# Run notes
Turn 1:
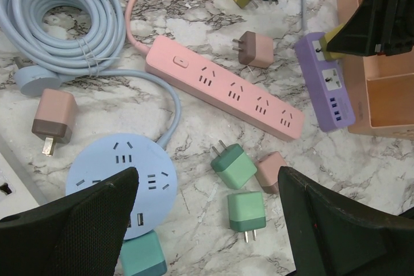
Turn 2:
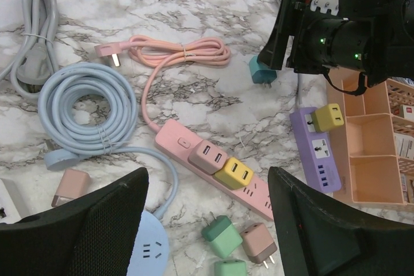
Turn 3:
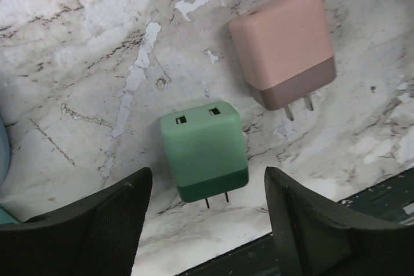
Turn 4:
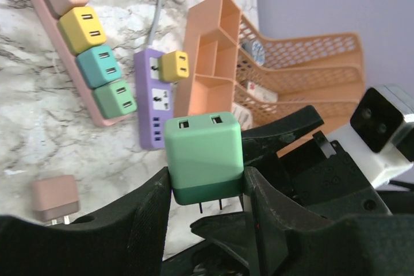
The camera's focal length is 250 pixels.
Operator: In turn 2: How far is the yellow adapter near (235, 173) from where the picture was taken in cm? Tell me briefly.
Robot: Maybe 32.3 cm.
